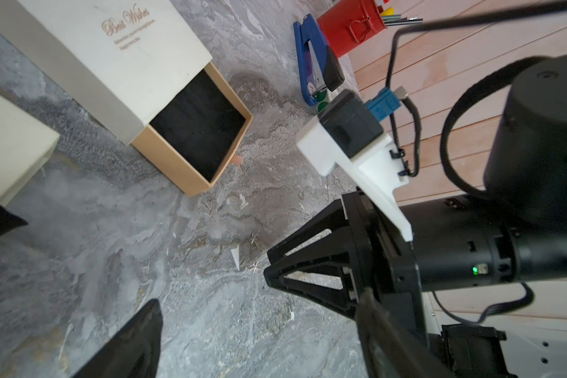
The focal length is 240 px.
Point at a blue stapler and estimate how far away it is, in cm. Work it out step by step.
Location: (321, 73)
Edges: (298, 64), (333, 51)
Apparent span = sqrt((333 - 298)^2 + (64 - 51)^2) = 37 px
Actual span: about 5.8 cm
Depth = focal length * actual span / apparent span = 240 * 5.8 / 37 = 37.6 cm
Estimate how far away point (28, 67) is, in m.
0.14
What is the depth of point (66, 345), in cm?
12.1
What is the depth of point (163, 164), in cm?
16.8
